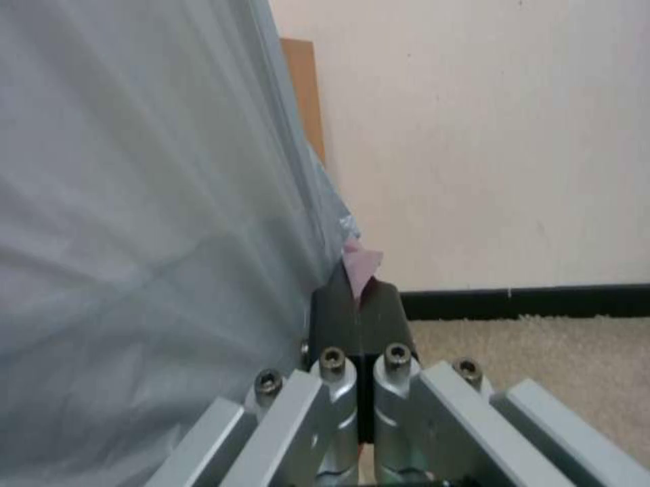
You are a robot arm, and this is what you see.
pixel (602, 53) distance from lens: 542 millimeters.
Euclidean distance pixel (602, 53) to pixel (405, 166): 341 millimeters.
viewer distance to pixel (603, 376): 576 millimeters.
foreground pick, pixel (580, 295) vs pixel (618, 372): Pixel (618, 372).
